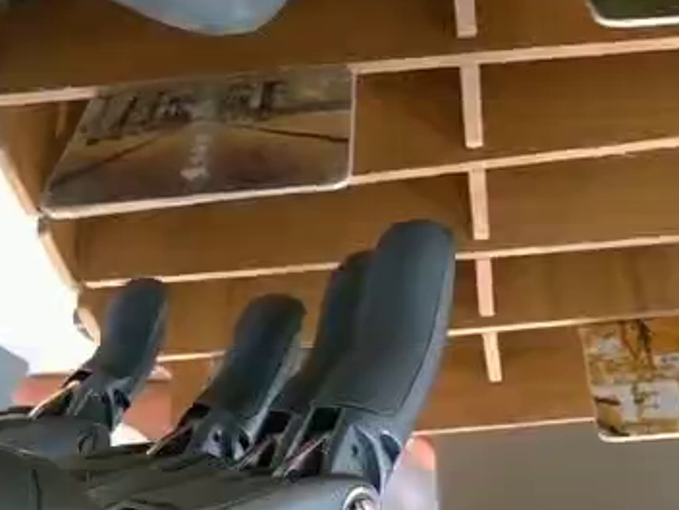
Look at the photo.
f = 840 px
**Check if point x=620, y=236 is closer to camera than point x=463, y=49. (yes/no)**
no

**So how far away from us is point x=641, y=487 in this picture? Answer in a sentence.**
I'd estimate 0.343 m.

**Can you tell how far point x=307, y=41 is from the camera? Tell me briefly.**
0.164 m from the camera.

**Are the camera and point x=191, y=85 more than 0.07 m apart? (yes/no)**
yes

